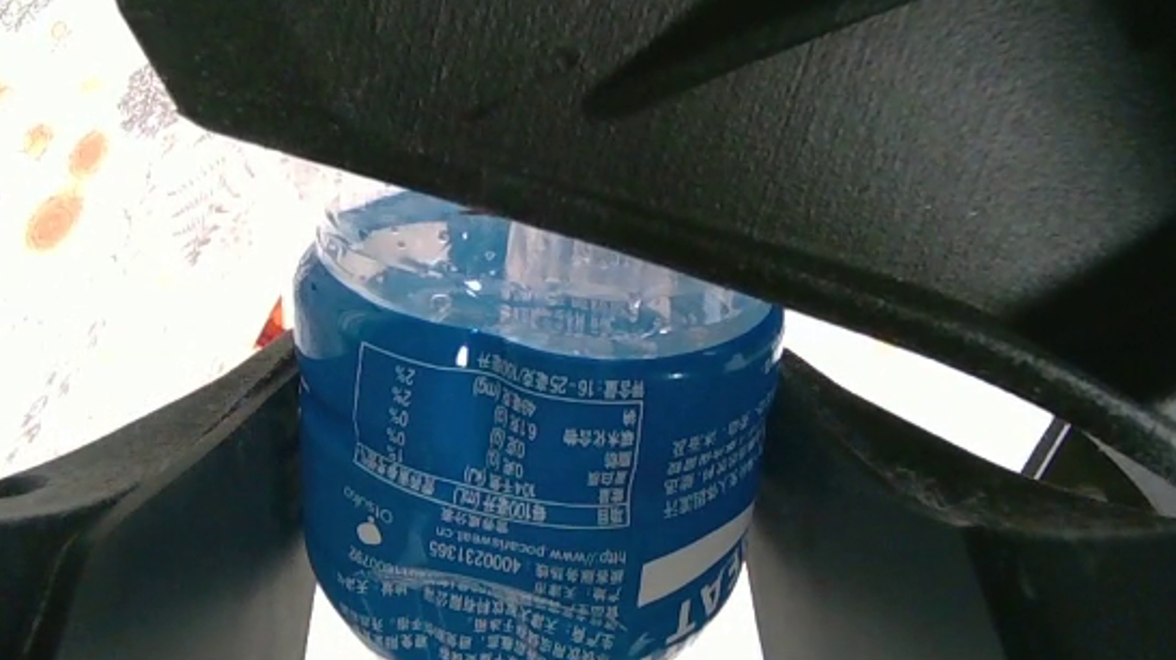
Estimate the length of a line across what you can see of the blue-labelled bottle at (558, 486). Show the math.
Real size ≈ 5.7 cm
Endpoints: (301, 439), (751, 522)
Size in the image = √((751 - 301)² + (522 - 439)²) = 458 px
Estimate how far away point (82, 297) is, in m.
0.509
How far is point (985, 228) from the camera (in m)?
0.069
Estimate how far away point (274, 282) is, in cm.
75.2
